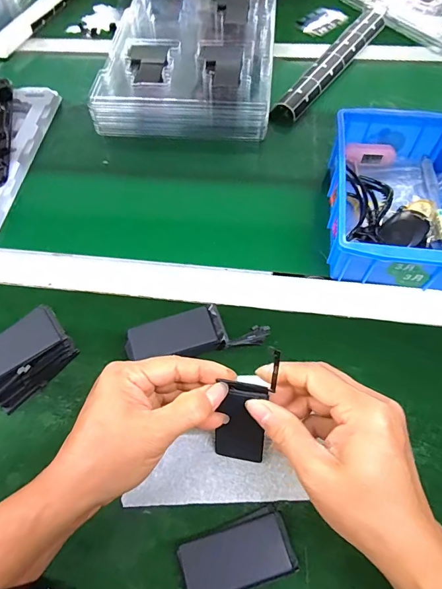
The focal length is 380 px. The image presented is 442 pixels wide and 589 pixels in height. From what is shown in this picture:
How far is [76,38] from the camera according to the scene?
0.661 metres

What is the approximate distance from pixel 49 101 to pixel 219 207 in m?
0.291

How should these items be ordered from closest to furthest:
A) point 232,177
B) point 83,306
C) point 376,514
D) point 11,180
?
1. point 376,514
2. point 83,306
3. point 11,180
4. point 232,177

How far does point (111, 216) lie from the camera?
1.730ft

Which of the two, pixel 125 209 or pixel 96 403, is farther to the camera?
pixel 125 209

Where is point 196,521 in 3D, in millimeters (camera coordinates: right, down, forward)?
(-19, 168, 276)

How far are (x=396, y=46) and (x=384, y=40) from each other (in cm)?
2.4

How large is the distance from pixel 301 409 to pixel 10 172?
1.440 ft

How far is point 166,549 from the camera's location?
266 millimetres

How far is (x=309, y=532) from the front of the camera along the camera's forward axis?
275 millimetres

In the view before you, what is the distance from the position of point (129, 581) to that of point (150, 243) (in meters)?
0.408

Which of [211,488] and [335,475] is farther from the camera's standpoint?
[211,488]

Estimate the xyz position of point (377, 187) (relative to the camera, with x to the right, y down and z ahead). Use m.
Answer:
(0.152, -0.104, 0.376)

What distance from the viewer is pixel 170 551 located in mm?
265

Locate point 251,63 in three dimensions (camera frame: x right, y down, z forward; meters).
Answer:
(0.040, -0.316, 0.521)

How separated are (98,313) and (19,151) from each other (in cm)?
27.0

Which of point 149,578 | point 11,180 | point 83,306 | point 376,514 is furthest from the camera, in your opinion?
point 11,180

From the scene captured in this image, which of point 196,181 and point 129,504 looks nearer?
point 129,504

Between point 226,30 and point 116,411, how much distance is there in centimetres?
59.0

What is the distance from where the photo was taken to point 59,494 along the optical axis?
0.210 m

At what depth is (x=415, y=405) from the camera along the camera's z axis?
1.054ft

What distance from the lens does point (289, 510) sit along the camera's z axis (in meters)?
0.282

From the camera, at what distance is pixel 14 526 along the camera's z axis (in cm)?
20.7
